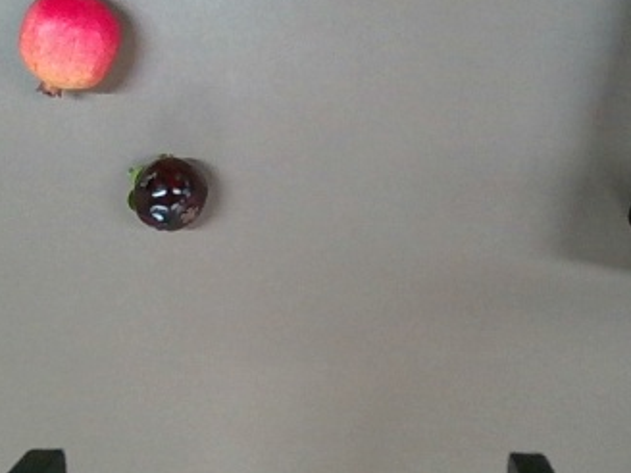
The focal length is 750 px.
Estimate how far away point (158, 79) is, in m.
0.629
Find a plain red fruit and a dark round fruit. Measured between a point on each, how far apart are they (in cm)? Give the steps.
Plain red fruit: pixel (72, 29), depth ~ 55.9 cm
Dark round fruit: pixel (170, 187), depth ~ 59.9 cm
Offset across the image ~ 13.5 cm
Depth offset = 59.9 - 55.9 = 4.0 cm
Total distance = sqrt(offset across the image**2 + depth offset**2) = sqrt(13.5**2 + 4.0**2) = 14.1 cm
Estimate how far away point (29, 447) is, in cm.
70.1
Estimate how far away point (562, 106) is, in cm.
61.9
